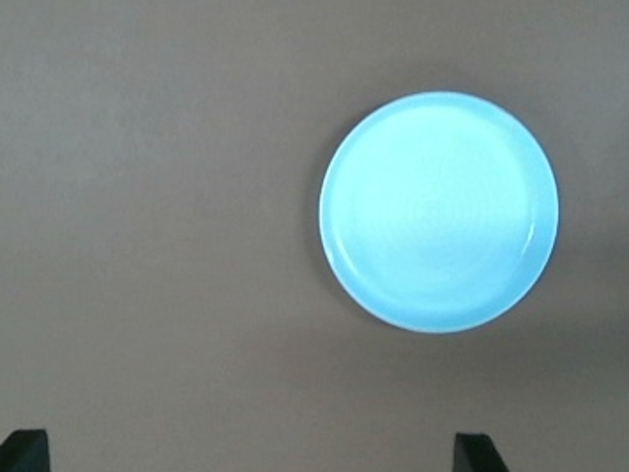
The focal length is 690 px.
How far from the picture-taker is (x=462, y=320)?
55.0cm

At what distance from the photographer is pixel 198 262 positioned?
55.2cm

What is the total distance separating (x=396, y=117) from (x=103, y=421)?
34.2 cm

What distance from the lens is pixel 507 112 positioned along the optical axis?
21.64 inches

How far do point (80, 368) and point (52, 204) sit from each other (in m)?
0.136

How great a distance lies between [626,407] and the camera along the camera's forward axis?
575 millimetres

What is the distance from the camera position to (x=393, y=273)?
0.552 metres

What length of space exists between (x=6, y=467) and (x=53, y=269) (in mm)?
444

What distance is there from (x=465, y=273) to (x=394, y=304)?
62 millimetres

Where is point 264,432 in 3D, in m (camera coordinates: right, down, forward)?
(-0.042, 0.161, 0.566)

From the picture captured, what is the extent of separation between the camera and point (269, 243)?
552 millimetres

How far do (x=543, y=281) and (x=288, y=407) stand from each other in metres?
0.231

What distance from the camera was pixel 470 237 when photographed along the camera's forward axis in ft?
1.808

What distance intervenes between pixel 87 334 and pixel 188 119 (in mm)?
193

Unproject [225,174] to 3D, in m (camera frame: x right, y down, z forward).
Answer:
(-0.072, -0.050, 0.546)

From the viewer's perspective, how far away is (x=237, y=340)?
559mm

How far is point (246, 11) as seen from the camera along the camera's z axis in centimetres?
53.5

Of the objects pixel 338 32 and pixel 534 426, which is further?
pixel 534 426

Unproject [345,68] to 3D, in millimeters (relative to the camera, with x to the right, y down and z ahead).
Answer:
(24, -134, 542)
